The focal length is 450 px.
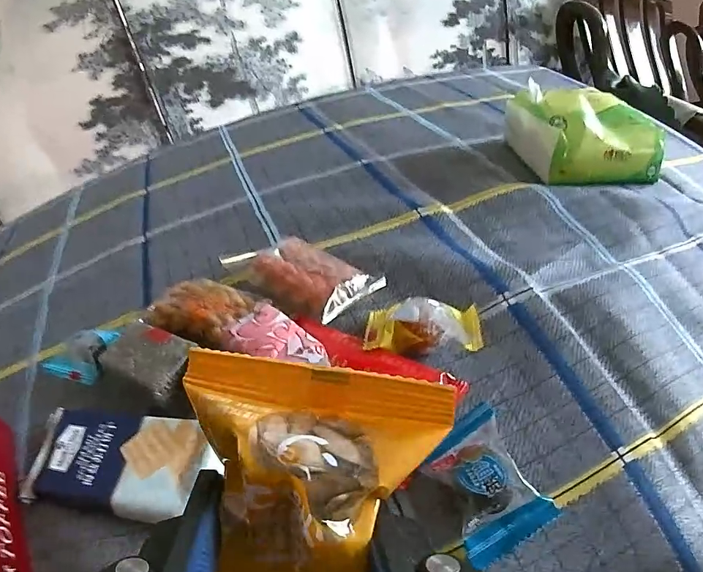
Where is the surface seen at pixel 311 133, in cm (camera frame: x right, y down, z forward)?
(-4.0, -17.2, 48.6)

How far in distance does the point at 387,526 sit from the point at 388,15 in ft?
3.937

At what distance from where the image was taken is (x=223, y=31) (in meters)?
0.866

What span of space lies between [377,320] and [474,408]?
0.070 metres

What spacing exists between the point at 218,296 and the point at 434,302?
12.5 cm

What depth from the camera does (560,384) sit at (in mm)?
205

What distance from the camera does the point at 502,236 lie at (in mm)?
300

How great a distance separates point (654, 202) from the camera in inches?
12.53

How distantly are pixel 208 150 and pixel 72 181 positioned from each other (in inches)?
25.00

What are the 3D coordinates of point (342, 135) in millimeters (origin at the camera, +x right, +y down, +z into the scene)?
(-6, -162, 468)

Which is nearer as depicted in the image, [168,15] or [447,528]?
[447,528]

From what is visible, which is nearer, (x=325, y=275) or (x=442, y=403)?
(x=442, y=403)

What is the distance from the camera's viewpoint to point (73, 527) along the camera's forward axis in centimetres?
17.0

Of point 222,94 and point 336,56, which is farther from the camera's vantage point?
point 336,56

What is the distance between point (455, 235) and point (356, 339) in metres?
0.121

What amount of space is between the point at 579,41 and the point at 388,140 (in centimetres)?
115.4

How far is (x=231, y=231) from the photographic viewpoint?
34.9 cm

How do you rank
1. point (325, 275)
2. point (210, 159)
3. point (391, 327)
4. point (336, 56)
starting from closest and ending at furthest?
point (391, 327) → point (325, 275) → point (210, 159) → point (336, 56)

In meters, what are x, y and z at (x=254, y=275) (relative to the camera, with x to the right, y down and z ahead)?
(-0.060, -0.007, 0.277)

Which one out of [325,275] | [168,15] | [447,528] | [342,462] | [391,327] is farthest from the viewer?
[168,15]

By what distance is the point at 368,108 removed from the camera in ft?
1.738

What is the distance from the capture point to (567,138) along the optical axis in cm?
32.8

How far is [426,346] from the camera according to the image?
0.224 meters
